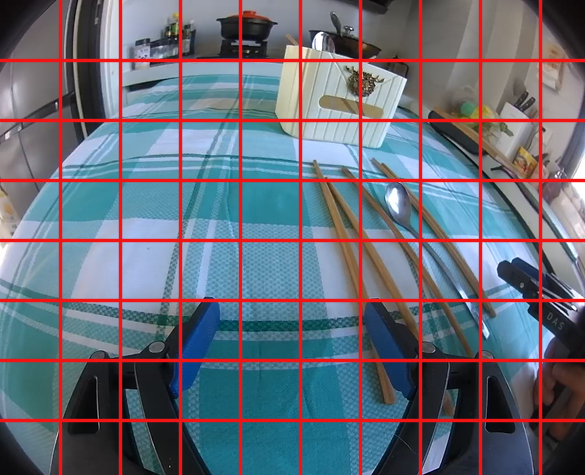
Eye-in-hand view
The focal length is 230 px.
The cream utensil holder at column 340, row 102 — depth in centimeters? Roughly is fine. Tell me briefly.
Approximately 24 cm.
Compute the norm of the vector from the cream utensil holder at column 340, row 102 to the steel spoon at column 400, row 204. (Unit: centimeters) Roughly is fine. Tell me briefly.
Estimated: 16 cm.
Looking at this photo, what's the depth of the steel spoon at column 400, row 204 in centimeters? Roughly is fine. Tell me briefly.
20 cm or so.
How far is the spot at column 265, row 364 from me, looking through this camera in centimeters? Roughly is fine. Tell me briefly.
About 10 cm from the camera.
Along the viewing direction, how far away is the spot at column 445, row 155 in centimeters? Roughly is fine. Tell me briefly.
I'd estimate 40 cm.
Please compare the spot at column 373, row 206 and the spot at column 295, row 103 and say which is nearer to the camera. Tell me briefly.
I'd say the spot at column 373, row 206.
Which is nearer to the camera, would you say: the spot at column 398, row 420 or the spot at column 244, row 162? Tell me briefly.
Going with the spot at column 398, row 420.
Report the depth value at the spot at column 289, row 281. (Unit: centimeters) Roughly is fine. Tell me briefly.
Approximately 14 cm.
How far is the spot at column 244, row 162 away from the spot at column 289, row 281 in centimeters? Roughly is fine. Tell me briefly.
That's roughly 14 cm.
